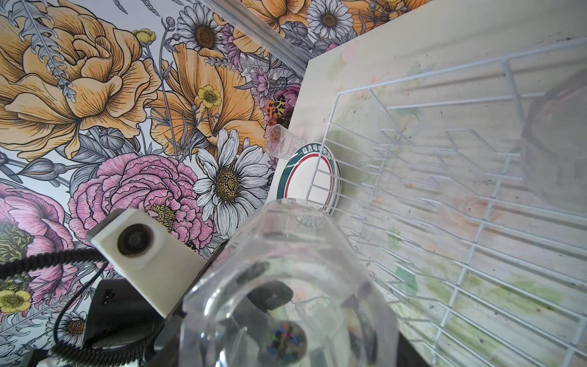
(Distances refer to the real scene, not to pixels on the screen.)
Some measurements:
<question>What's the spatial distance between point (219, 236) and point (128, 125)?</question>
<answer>399mm</answer>
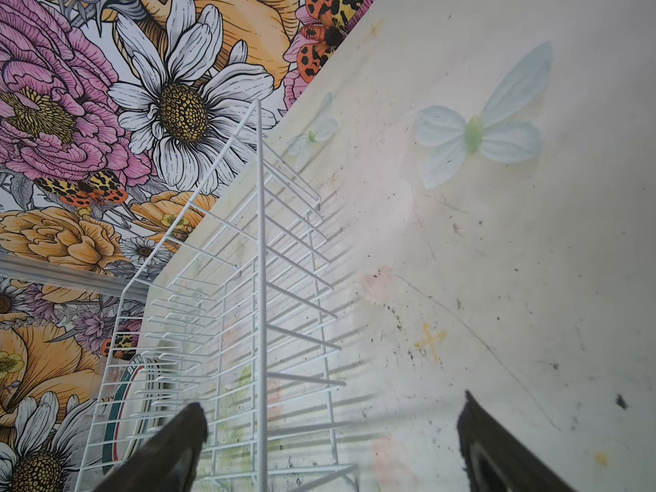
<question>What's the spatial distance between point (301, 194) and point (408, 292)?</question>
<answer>218mm</answer>
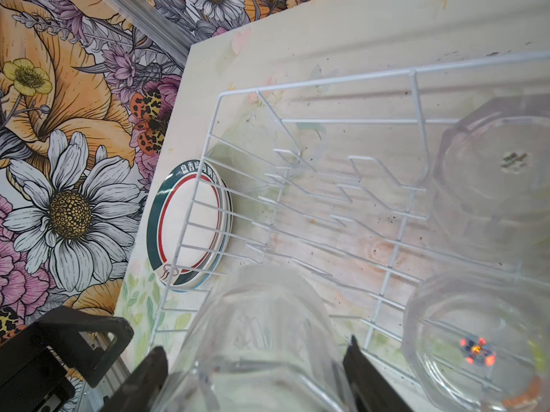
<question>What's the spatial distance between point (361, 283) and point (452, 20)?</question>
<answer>274mm</answer>
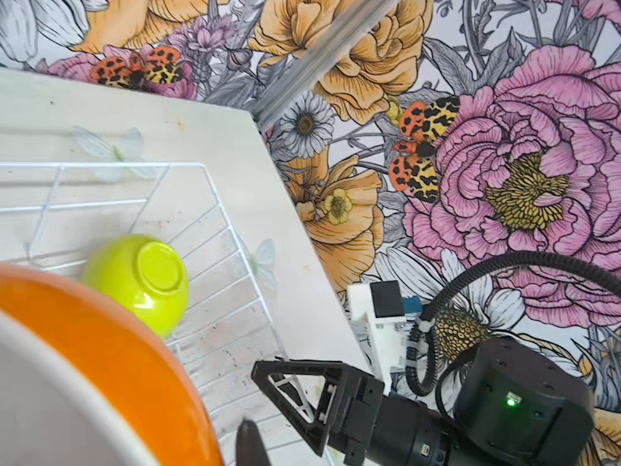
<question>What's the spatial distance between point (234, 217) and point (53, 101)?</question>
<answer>292mm</answer>
